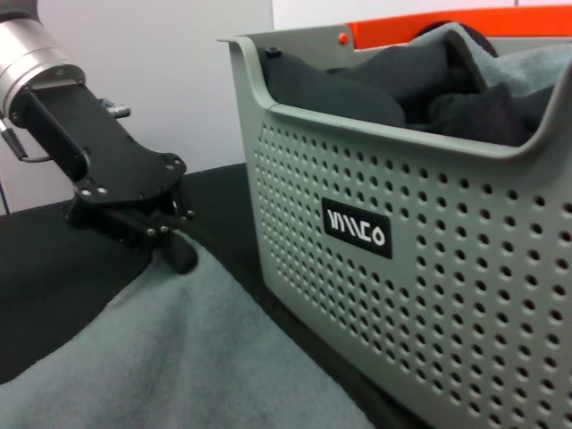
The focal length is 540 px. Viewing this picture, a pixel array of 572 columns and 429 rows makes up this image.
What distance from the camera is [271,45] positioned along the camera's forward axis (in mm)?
383

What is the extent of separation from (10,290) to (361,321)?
323 mm

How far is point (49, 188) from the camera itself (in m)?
0.716

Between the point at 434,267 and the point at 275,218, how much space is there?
139mm

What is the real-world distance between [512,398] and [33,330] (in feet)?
1.101

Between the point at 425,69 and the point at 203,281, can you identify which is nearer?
the point at 425,69

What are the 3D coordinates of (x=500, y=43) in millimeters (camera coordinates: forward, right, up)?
(429, 164, 136)

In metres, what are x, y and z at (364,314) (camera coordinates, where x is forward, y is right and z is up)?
(0.294, 0.039, -0.053)

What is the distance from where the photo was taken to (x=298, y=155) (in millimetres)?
310

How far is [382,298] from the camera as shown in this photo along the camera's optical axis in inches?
10.83

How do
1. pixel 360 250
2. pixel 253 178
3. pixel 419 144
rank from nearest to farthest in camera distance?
pixel 419 144 < pixel 360 250 < pixel 253 178

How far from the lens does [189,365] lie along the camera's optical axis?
33.6 cm

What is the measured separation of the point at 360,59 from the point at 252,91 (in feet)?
0.447

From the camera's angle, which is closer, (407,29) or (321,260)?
(321,260)

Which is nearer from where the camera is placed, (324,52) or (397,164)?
(397,164)

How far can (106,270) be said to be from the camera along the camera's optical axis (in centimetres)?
48.3

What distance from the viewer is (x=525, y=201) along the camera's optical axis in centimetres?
19.3

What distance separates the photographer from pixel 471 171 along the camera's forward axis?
20.5 centimetres

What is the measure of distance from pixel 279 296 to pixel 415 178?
0.177 metres

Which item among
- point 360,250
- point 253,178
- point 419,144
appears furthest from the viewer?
point 253,178

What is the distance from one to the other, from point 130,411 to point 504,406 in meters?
0.202

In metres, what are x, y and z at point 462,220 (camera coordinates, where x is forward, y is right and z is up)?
(0.218, 0.068, -0.002)

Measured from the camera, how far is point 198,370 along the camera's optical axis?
0.332 metres
